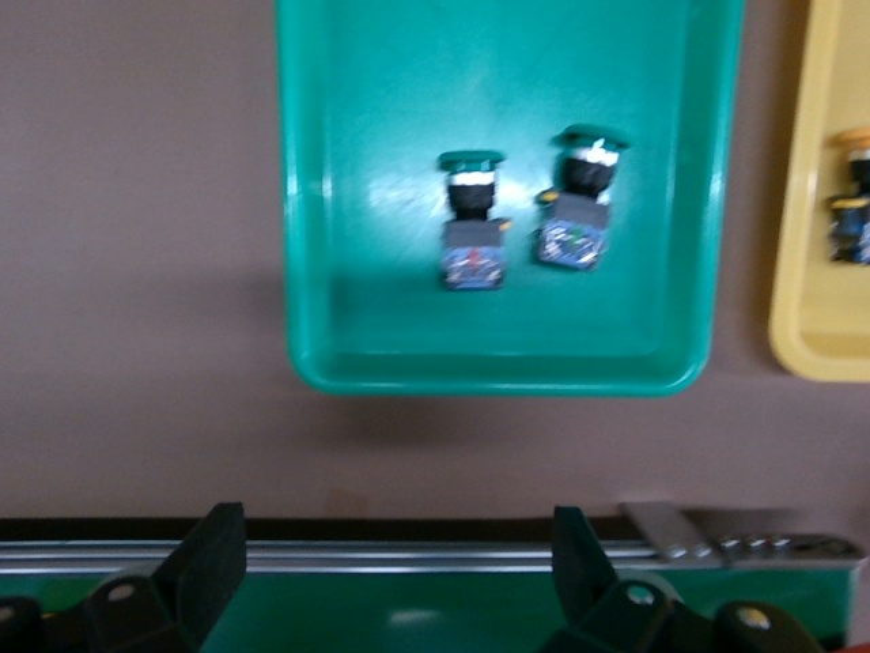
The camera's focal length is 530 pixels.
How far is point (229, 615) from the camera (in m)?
0.294
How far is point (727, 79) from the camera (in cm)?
28.9
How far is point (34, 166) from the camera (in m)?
0.317
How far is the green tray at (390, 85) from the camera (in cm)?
30.3
